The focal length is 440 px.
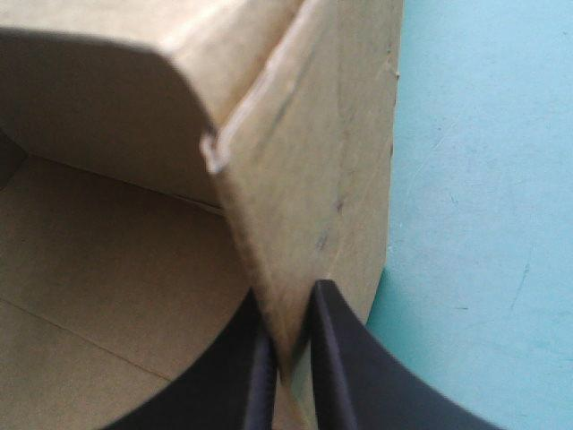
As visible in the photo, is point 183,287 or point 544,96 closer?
point 183,287

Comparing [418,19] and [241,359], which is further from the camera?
[418,19]

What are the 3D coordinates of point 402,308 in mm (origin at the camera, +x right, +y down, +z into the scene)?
(60, 59, 229)

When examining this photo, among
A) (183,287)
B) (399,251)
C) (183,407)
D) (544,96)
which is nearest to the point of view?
(183,407)

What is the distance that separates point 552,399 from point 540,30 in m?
0.250

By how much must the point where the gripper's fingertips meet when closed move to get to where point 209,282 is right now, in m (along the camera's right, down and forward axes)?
(-0.037, 0.010, 0.087)

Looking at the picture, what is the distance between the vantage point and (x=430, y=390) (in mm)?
70

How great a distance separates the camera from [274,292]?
0.087 metres

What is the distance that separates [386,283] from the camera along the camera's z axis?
23.9 cm

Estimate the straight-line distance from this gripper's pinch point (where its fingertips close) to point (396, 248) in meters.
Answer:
0.141

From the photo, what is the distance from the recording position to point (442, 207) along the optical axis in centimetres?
25.6

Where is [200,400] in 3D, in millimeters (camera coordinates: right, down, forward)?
(-13, 31, 67)

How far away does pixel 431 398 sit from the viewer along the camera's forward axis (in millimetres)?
67

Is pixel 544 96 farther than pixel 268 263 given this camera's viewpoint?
Yes

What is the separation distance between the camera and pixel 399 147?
11.37 inches

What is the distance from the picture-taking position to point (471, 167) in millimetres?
267

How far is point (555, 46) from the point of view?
30.6 cm

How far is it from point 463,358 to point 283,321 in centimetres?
15.1

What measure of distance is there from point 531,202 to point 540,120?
0.061 meters

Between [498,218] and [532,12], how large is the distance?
182mm

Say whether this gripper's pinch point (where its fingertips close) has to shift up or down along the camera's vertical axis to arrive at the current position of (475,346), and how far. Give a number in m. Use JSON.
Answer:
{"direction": "down", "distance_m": 0.040}

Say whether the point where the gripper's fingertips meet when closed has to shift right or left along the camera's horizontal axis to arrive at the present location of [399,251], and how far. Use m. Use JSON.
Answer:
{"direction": "right", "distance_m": 0.062}

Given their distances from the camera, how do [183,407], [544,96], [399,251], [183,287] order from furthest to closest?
[544,96], [399,251], [183,287], [183,407]

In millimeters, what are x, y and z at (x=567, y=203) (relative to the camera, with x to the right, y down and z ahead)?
(151, 5, 240)

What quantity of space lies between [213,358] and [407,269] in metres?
0.179

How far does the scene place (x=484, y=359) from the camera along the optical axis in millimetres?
207

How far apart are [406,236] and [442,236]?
19mm
